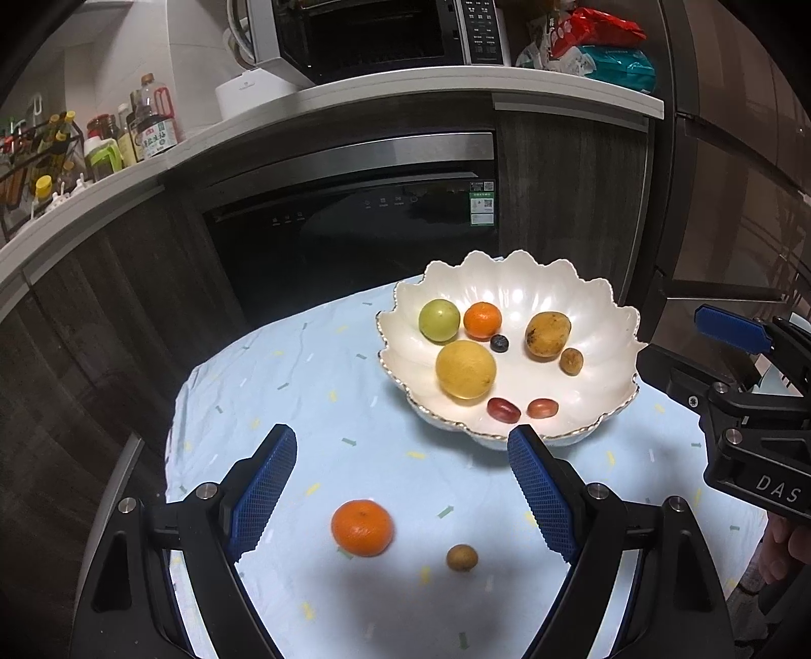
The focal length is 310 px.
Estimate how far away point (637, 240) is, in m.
0.495
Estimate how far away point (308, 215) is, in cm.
53.5
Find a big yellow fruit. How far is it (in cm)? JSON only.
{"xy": [466, 367], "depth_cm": 27.3}
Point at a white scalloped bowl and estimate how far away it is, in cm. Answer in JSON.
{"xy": [522, 287], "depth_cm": 39.0}
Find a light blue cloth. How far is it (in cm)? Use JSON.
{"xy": [308, 371], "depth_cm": 36.9}
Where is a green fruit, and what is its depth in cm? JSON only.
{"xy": [440, 319], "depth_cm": 34.4}
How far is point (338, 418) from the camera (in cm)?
31.3
